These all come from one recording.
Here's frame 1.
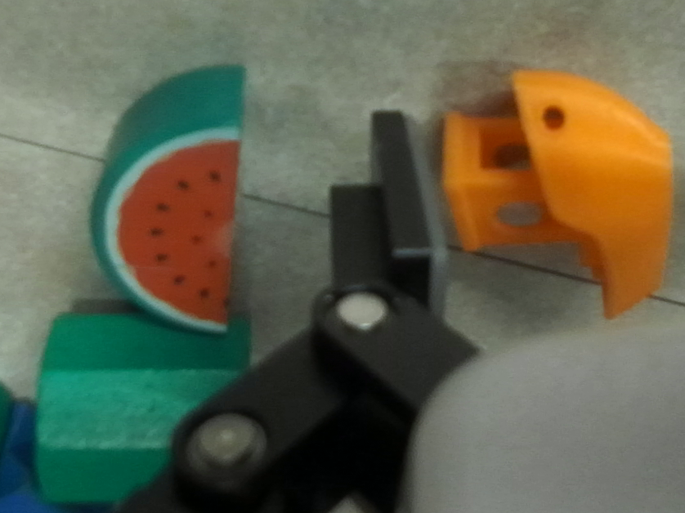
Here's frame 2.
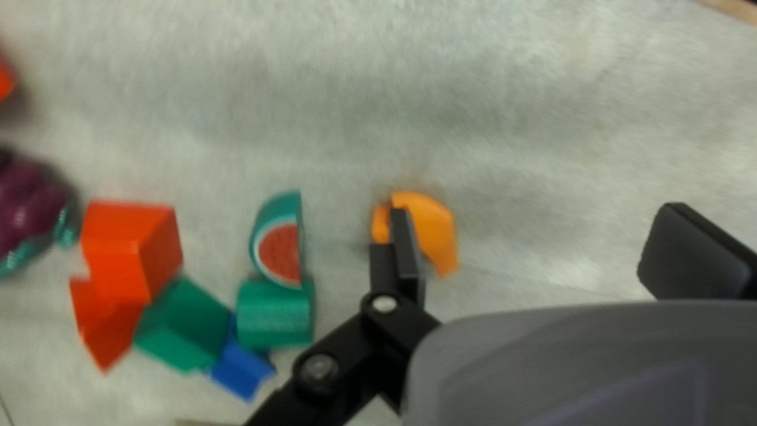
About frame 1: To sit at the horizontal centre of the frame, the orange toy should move left.
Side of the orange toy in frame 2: left.
